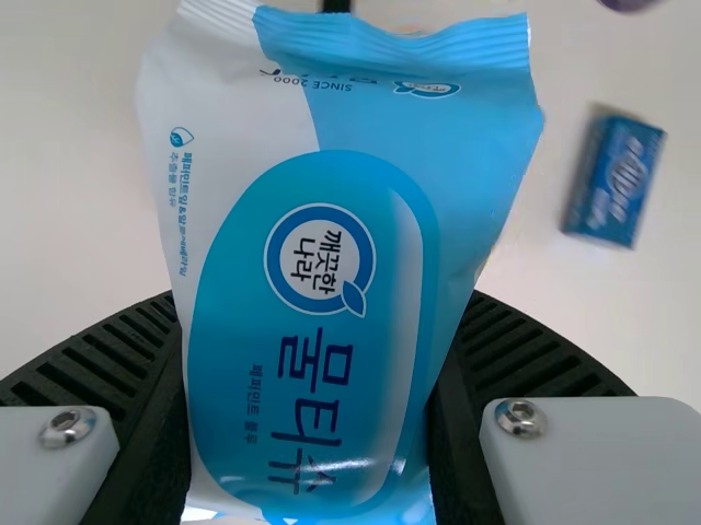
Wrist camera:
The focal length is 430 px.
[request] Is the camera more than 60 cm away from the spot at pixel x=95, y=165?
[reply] Nope
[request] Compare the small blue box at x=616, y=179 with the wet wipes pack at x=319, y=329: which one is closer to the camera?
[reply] The wet wipes pack
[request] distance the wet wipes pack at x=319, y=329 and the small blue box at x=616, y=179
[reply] Roughly 25.3 cm
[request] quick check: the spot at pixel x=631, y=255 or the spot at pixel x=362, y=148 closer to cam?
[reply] The spot at pixel x=362, y=148
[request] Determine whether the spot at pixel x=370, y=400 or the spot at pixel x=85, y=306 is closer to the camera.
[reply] The spot at pixel x=370, y=400
